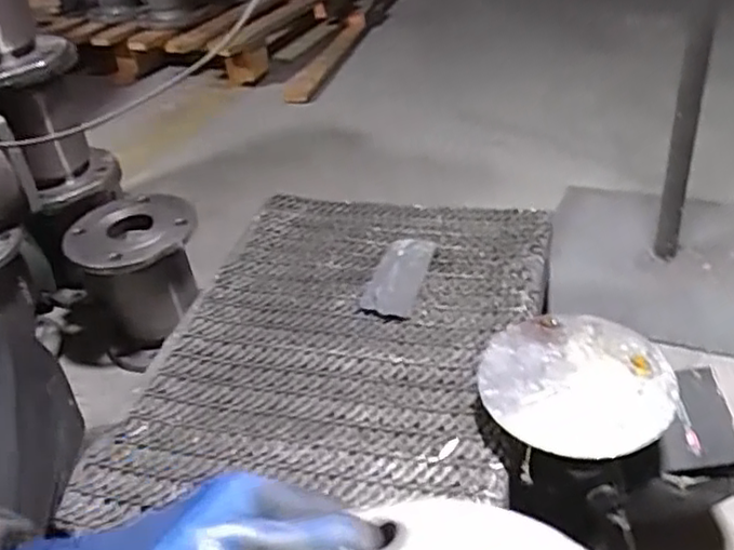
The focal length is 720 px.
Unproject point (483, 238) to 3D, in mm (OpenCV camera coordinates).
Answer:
(143, -45, 877)

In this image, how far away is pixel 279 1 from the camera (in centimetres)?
181.2

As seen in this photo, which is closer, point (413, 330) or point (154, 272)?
point (413, 330)

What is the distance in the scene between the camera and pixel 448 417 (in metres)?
0.670

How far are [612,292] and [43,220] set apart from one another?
0.815 m

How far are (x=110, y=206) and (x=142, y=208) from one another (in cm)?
4.4

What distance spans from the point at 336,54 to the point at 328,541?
1.714 meters

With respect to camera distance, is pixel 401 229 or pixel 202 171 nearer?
pixel 401 229

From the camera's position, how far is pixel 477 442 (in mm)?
636

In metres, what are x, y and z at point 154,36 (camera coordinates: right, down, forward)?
(-0.494, -0.555, 1.697)

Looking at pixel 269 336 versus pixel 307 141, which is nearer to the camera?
pixel 269 336

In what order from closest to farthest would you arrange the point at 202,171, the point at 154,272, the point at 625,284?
the point at 154,272 < the point at 625,284 < the point at 202,171

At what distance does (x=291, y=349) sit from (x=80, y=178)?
517mm

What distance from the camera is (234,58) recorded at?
5.490 feet

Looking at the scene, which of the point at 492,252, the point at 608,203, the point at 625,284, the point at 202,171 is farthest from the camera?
the point at 202,171

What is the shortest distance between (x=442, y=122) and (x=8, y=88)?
0.854 m

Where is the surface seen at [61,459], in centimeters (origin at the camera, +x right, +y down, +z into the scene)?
(-21.6, 13.1, 51.8)

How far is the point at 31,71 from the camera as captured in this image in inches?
34.42

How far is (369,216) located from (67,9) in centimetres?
135.7

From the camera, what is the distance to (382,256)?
876 millimetres

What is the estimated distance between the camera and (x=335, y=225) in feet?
3.050

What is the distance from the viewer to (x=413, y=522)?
32.9 cm

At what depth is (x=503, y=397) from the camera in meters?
0.623
